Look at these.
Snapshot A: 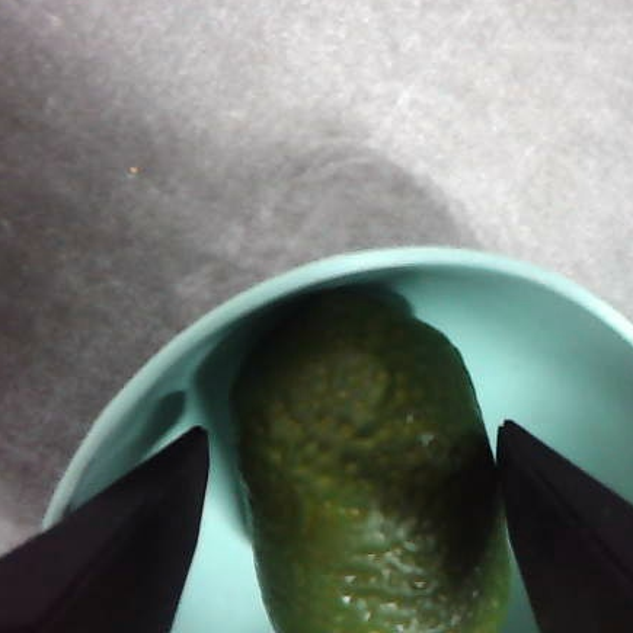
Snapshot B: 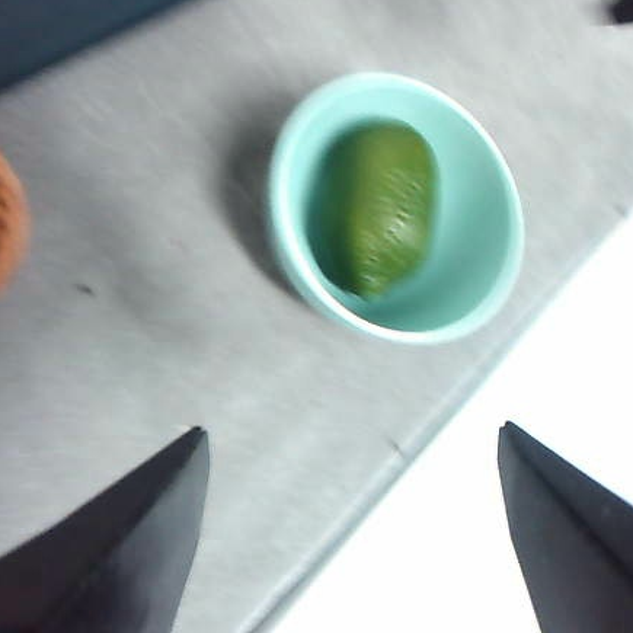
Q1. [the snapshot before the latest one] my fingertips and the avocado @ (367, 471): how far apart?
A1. Around 2.1 centimeters to the avocado @ (367, 471).

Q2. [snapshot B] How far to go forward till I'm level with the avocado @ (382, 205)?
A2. 18.1 centimeters more.

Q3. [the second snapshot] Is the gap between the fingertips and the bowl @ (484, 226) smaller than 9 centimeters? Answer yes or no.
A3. No

